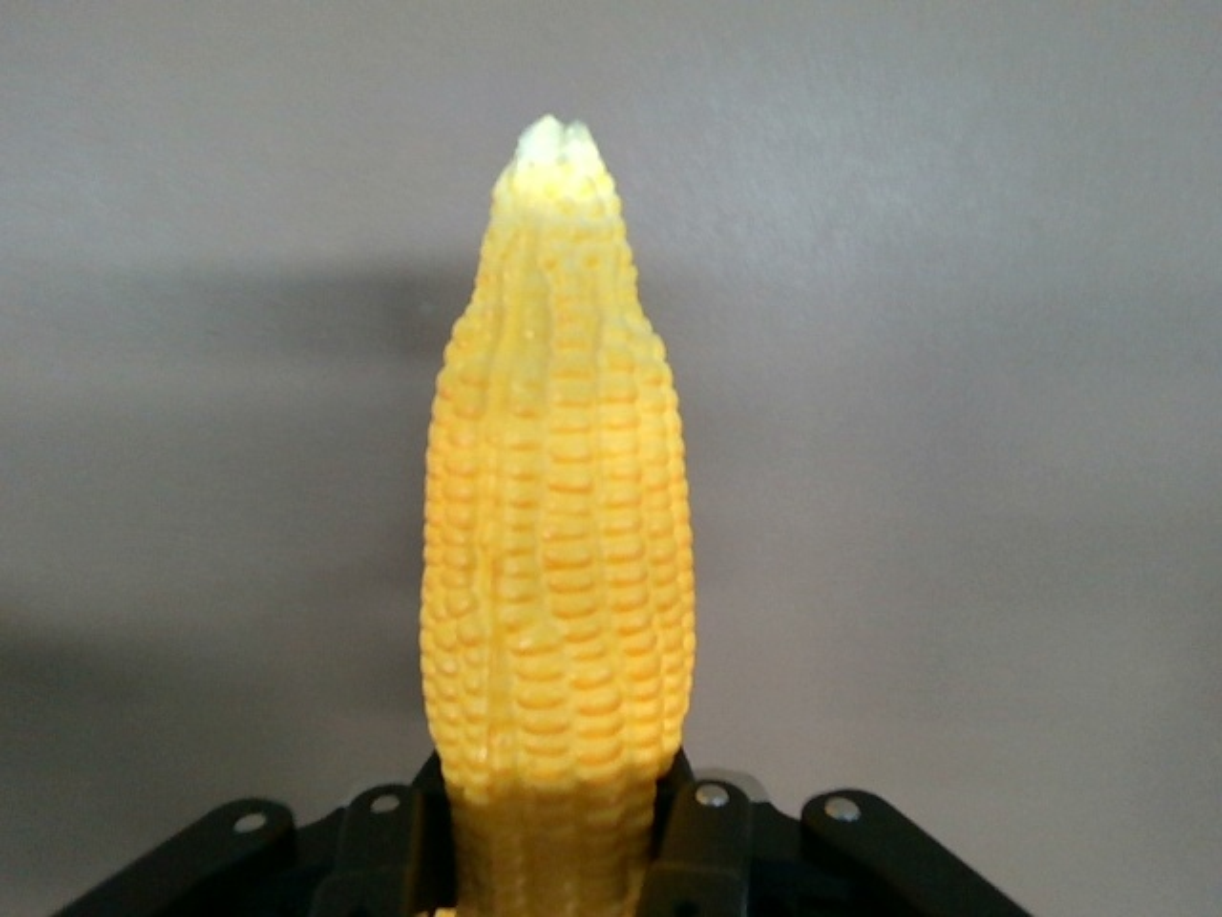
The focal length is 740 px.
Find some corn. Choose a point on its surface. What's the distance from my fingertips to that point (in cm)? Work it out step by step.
Where the fingertips would meet: at (567, 730), depth ≈ 16.4 cm
Corn: at (558, 625), depth ≈ 11.4 cm
Ahead = object depth - fingertip depth = 11.4 - 16.4 = -5.0 cm
Right of the fingertips ≈ 0.2 cm
Down from the fingertips ≈ -3.4 cm
Distance = √(ahead² + right² + down²) = √((-5.0)² + 0.2² + (-3.4)²) = 6.0 cm
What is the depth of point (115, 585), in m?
0.30
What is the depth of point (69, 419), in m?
0.28
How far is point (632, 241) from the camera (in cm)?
25.3
